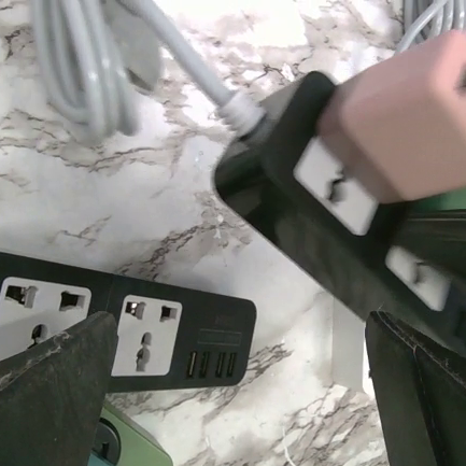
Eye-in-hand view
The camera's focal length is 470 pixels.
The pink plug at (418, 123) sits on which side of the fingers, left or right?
right
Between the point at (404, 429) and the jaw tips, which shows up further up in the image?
the jaw tips
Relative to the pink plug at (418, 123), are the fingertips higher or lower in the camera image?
lower
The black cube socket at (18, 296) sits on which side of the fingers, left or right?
left
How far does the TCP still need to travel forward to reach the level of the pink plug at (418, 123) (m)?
0.030 meters
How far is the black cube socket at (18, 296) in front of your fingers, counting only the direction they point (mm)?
13 millimeters
